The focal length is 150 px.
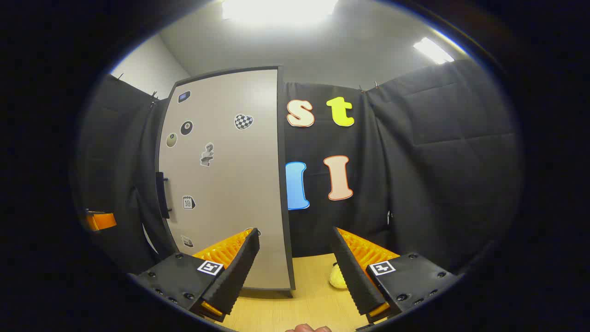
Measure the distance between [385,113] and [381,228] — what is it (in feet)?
2.85

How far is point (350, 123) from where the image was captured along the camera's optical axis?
3.117 ft

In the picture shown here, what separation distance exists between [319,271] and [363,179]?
67.5 cm

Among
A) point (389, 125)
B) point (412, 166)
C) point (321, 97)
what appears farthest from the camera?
point (321, 97)

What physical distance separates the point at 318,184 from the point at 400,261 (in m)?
0.84

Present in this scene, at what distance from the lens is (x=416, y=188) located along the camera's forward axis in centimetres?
59.4

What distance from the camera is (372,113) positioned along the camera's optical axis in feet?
2.96

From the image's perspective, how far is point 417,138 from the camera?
60.4 centimetres

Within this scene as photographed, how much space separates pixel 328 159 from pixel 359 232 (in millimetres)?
604

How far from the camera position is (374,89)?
86.2cm

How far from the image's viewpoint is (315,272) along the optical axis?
545 millimetres

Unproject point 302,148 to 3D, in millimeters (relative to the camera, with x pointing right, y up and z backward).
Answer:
(40, 150, -894)

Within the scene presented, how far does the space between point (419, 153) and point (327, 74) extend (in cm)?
98.5

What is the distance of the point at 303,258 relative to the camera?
0.68 m

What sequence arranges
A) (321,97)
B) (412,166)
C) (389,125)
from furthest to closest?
1. (321,97)
2. (389,125)
3. (412,166)

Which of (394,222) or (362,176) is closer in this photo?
(394,222)

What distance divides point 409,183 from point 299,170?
66.1cm

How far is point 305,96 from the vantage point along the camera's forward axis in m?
0.93

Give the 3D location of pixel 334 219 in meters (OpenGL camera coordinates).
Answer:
(0.255, -0.369, -0.887)

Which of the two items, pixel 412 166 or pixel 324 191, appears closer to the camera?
pixel 412 166

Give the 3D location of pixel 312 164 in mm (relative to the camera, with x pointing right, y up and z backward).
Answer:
(105, 37, -897)

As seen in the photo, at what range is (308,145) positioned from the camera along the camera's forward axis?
0.90m

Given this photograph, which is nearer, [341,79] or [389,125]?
[389,125]
